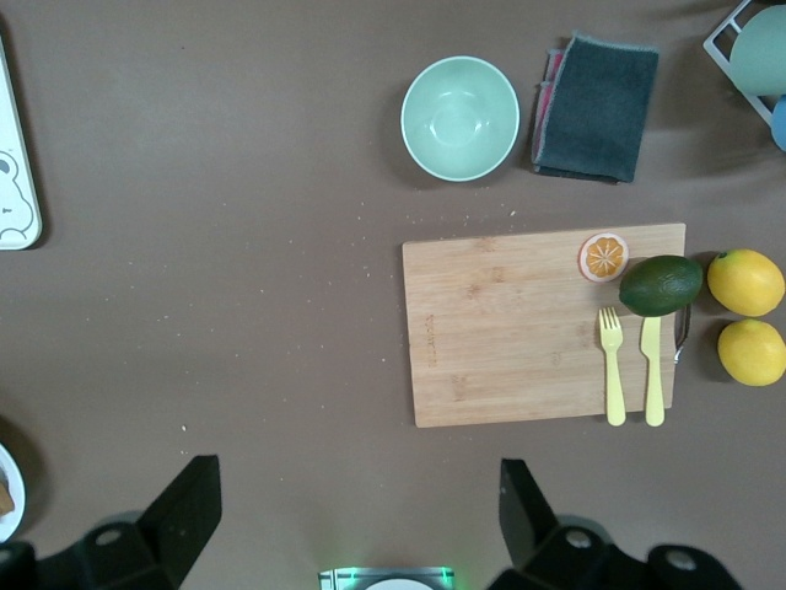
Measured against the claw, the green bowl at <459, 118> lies right.
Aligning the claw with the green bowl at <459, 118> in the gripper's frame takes 3.3 inches to the right and 8.3 inches up.
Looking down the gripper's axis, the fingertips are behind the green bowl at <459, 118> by 14.9 inches.
